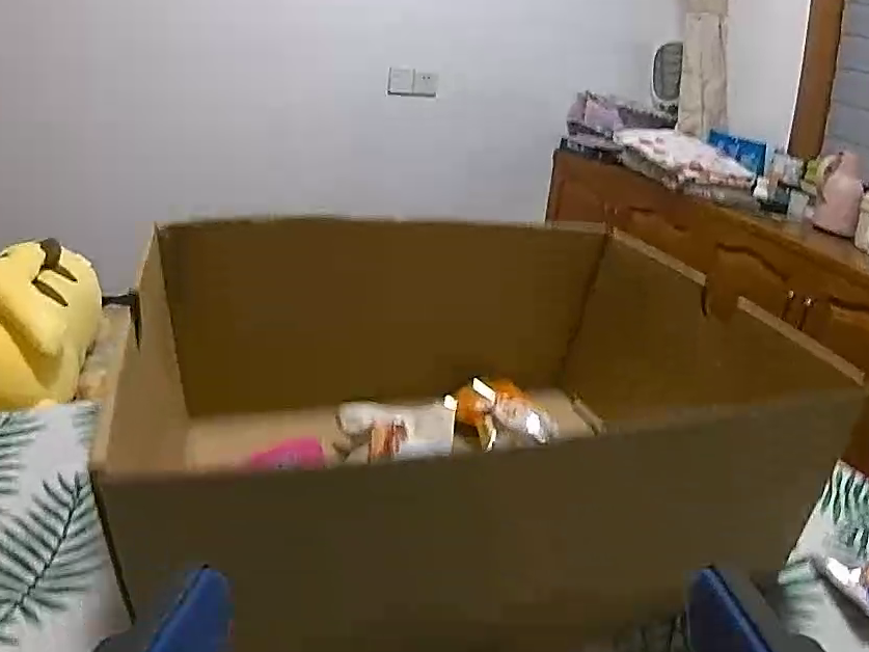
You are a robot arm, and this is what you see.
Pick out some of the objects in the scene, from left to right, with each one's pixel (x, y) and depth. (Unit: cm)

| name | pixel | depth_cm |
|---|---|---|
| brown snack packet | [498, 413] | 39.9 |
| wooden cabinet | [751, 268] | 155.1 |
| pink thermos | [836, 212] | 150.1 |

